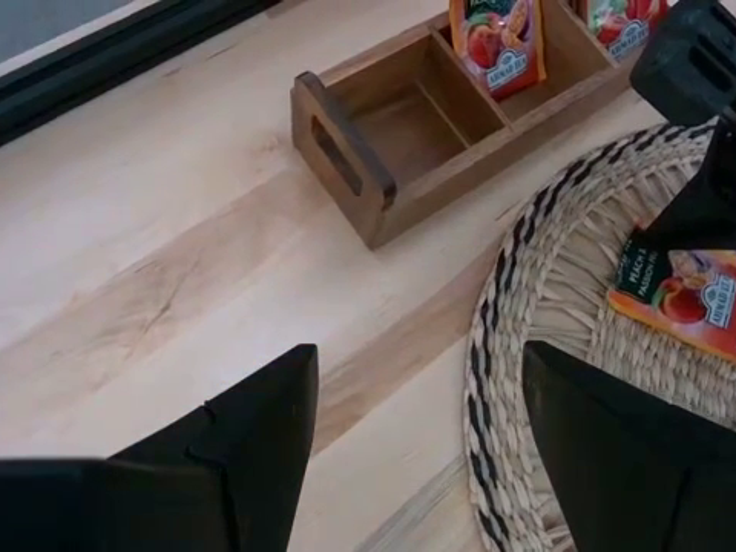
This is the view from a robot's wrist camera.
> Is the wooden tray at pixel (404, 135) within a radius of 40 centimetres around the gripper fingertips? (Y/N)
Y
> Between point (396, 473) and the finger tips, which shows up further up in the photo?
the finger tips
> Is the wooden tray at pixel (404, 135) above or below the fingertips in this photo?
above
